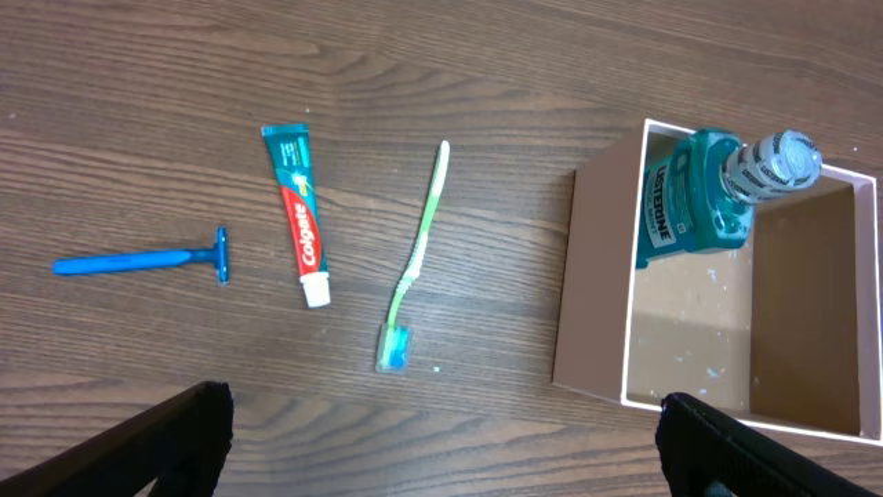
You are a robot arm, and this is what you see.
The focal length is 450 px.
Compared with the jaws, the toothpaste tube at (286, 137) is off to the left.
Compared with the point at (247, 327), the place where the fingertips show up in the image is lower.
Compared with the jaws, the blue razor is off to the left.
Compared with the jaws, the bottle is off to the right.
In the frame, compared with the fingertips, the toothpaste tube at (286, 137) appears higher.
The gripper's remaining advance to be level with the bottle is 178 millimeters.
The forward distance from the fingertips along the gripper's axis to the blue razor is 204 millimeters.
